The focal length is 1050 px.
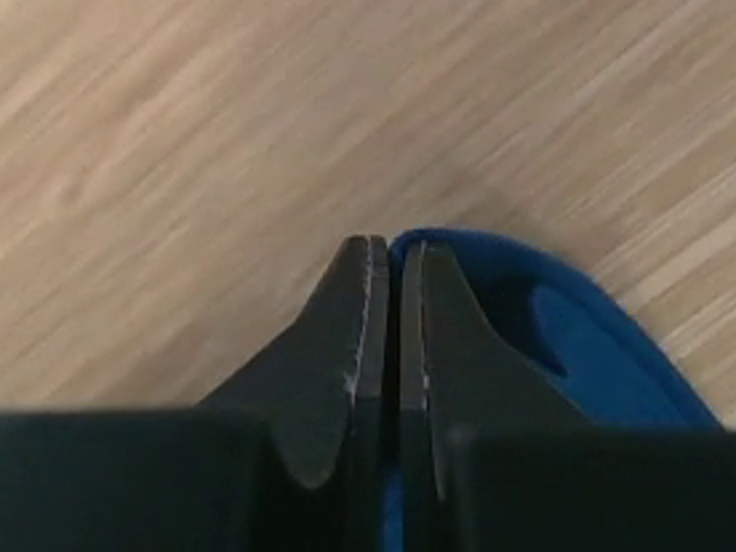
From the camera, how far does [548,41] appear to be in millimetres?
188

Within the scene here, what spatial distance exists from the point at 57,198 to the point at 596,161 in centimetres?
11.2

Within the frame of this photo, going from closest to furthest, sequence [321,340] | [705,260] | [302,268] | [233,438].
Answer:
[233,438] < [321,340] < [705,260] < [302,268]

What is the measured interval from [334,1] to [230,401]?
0.127 m

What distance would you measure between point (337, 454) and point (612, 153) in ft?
0.418

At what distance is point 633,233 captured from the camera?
0.615ft

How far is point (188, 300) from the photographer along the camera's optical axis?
0.215 m

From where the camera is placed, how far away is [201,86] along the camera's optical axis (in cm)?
20.9

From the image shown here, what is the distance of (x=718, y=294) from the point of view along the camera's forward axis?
18.5cm

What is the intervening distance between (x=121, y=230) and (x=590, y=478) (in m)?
0.193

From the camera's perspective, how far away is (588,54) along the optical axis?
0.610 ft

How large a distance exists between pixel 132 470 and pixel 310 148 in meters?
0.171

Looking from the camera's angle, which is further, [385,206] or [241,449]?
[385,206]

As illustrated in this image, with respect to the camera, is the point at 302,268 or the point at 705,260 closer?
the point at 705,260

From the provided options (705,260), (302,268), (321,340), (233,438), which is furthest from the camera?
(302,268)

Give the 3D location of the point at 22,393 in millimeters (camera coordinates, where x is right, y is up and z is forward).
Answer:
(-73, -24, 229)

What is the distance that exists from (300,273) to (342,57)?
4.3 centimetres

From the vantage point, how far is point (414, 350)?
3.99 inches

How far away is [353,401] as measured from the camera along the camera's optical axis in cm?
8.9

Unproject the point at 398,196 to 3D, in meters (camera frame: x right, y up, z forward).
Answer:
(0.006, 0.016, 0.200)

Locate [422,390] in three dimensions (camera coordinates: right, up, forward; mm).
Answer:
(5, -10, 91)

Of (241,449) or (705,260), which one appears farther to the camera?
(705,260)

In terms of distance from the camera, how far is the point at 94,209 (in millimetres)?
219
